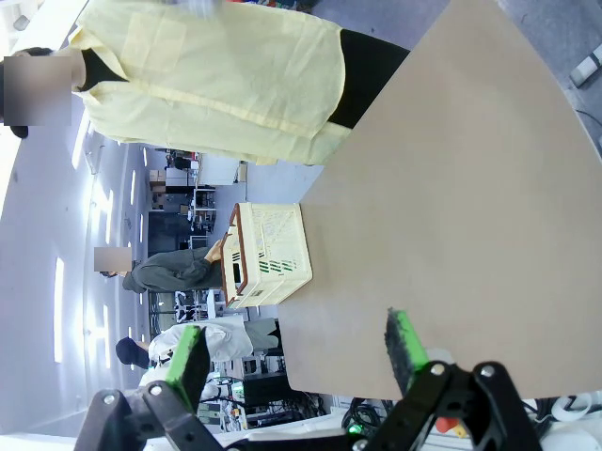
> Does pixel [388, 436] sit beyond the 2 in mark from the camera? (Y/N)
Y
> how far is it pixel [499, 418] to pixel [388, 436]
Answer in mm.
Somewhere around 31 mm.
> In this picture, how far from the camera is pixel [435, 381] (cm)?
It's 9.2 cm away.
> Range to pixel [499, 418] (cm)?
Close to 7.1 cm.
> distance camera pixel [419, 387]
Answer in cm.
It's 9.1 cm away.
